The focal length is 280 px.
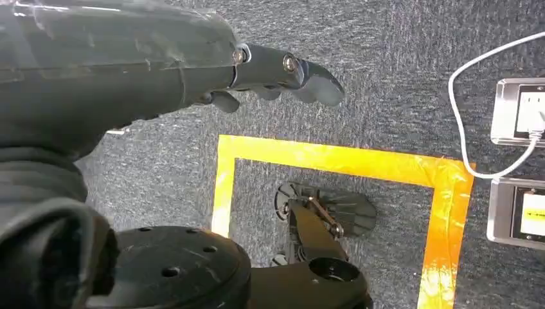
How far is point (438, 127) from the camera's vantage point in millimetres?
438

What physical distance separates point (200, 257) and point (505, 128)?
46.3 centimetres

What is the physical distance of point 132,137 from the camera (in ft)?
2.650

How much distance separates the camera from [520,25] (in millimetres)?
389

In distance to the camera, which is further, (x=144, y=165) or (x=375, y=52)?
(x=144, y=165)

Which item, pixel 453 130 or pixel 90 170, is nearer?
pixel 453 130

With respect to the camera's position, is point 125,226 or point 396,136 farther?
point 125,226

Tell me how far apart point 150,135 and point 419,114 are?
26.00 inches

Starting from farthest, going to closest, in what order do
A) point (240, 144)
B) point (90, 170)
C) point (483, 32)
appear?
point (90, 170) > point (240, 144) > point (483, 32)

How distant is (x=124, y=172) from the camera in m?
0.830

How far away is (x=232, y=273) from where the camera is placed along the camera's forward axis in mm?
123

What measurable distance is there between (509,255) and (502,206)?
0.072m

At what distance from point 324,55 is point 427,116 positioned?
20.9 cm

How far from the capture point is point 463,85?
0.420 meters

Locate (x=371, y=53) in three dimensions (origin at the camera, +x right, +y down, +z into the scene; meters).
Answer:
(0.174, -0.178, 0.482)

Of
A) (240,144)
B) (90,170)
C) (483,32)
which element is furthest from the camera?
(90,170)

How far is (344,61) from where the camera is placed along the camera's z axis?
1.652ft

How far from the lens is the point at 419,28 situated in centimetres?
44.7

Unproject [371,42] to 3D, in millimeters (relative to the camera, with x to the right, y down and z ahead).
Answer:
(173, -198, 482)

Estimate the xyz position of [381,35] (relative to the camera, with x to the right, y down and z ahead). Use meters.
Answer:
(0.188, -0.207, 0.474)

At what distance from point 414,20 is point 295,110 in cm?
24.9

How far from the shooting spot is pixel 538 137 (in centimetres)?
36.3

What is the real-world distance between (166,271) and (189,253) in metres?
0.016
